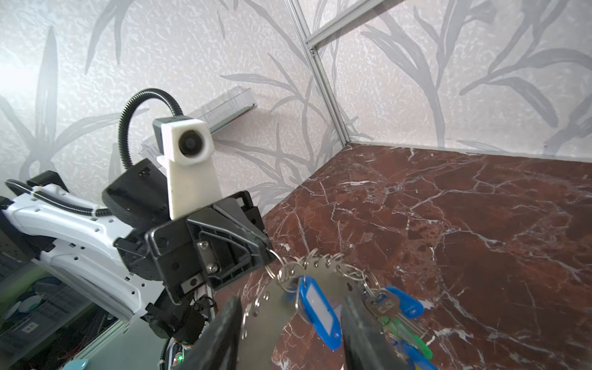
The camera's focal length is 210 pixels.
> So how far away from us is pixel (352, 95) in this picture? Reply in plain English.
Its depth is about 77.1 centimetres.
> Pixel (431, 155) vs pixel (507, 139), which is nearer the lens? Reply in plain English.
That's pixel (507, 139).
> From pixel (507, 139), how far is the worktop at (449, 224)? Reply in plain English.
They're about 25.7 centimetres apart.
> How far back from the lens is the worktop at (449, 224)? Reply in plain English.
39.9 centimetres from the camera.
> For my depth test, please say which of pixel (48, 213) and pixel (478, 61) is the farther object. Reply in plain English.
Pixel (478, 61), by depth.
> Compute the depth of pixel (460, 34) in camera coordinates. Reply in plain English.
43.4 centimetres from the camera.
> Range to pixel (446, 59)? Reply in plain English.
Looks like 47.9 centimetres.
